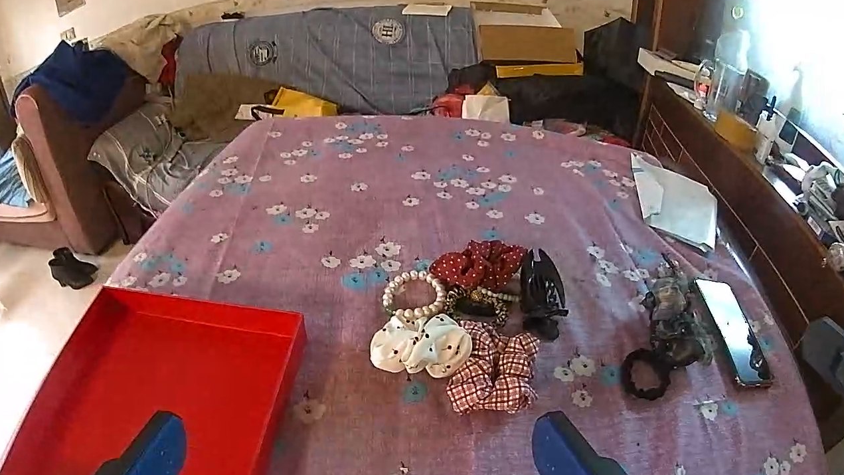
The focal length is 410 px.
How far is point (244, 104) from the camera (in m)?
1.556
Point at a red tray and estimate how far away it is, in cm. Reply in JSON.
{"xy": [218, 366], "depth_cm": 35.2}
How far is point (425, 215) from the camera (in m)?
0.501
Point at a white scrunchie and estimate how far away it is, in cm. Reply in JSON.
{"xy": [435, 345], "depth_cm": 30.6}
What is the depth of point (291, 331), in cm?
36.7
